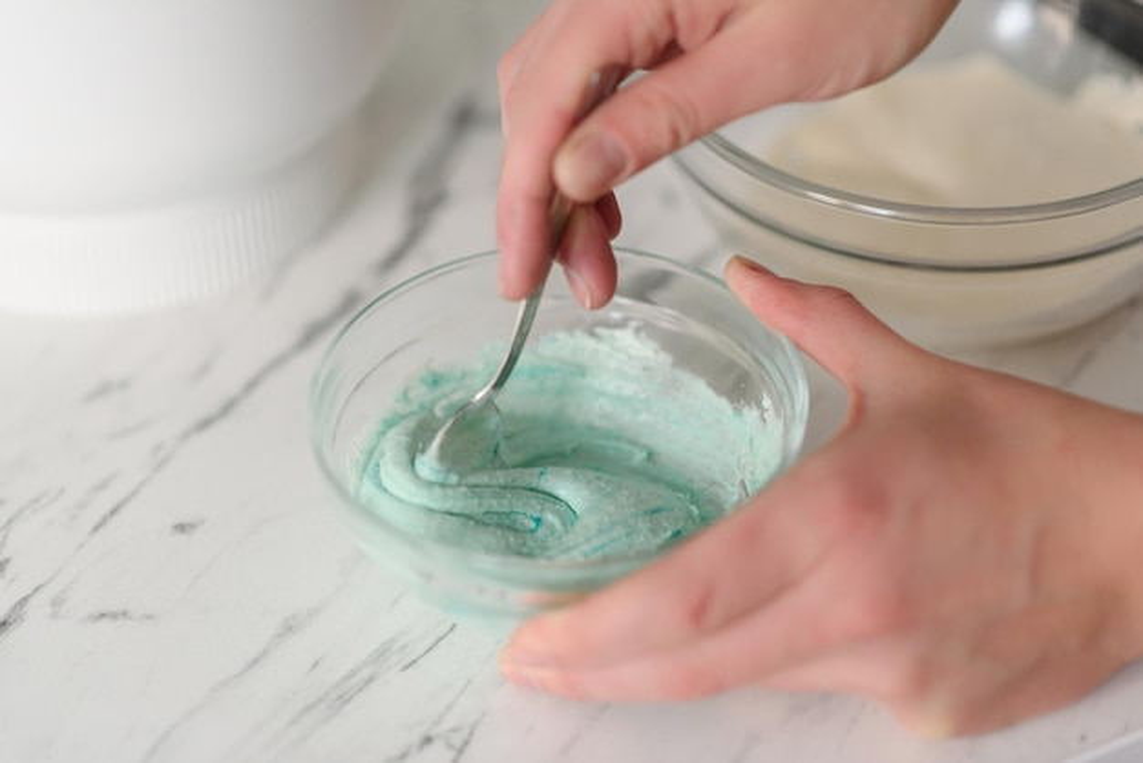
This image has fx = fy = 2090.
Q1. Find the true width of the small glass bowl seen at [484, 320].
A1. about 12.8 cm

Q2. Please report the distance between the lens and the small glass bowl seen at [484, 320].
A2. about 57.8 cm

Q3. distance the metal spoon seen at [532, 300] and the small glass bowl seen at [484, 320]
A3. about 5.4 cm

